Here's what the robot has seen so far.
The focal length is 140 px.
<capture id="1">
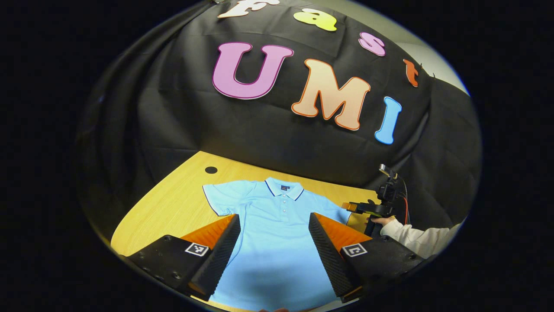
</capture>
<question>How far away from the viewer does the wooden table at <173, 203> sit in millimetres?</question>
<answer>308 mm</answer>
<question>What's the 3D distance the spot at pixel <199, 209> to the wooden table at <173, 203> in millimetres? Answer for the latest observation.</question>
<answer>89 mm</answer>
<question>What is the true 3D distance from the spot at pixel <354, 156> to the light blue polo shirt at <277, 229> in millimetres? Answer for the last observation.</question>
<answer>521 mm</answer>
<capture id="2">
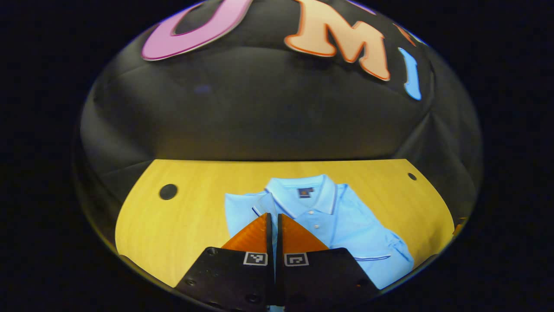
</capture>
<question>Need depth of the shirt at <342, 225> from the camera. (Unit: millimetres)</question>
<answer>209 mm</answer>
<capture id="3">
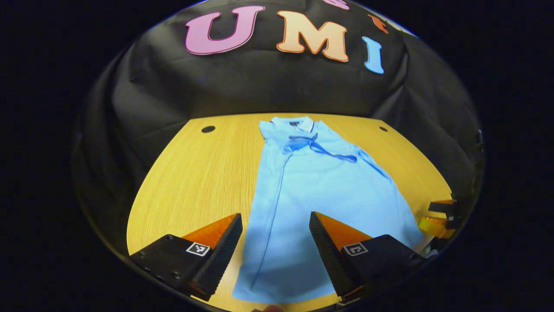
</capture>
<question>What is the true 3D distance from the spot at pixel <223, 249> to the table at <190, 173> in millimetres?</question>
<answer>251 mm</answer>
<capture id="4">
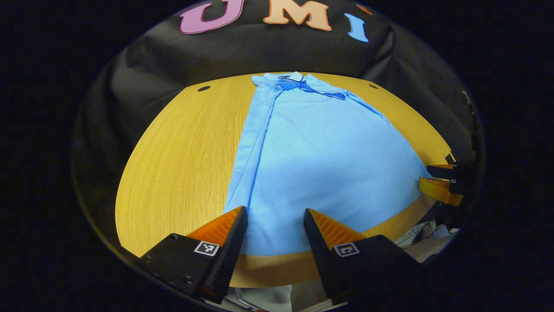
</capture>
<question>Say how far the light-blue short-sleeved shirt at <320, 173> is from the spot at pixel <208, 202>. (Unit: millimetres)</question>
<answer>149 mm</answer>
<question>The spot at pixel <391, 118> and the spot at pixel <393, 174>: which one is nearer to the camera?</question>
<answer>the spot at pixel <393, 174></answer>
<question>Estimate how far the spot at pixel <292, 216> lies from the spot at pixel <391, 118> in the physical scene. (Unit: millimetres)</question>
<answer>405 mm</answer>
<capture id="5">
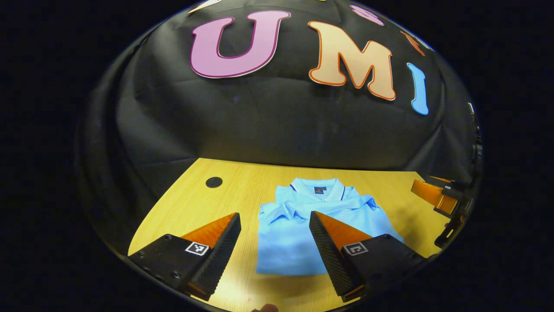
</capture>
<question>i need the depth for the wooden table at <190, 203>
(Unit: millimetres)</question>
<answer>284 mm</answer>
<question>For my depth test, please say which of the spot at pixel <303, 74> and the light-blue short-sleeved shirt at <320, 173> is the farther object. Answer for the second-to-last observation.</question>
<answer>the spot at pixel <303, 74></answer>
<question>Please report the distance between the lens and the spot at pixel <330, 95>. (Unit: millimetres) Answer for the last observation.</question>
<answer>336 mm</answer>
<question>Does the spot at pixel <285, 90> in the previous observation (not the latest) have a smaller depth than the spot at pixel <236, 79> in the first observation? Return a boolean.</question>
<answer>true</answer>
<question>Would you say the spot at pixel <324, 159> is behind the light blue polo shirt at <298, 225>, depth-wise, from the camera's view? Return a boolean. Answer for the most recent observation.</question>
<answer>true</answer>
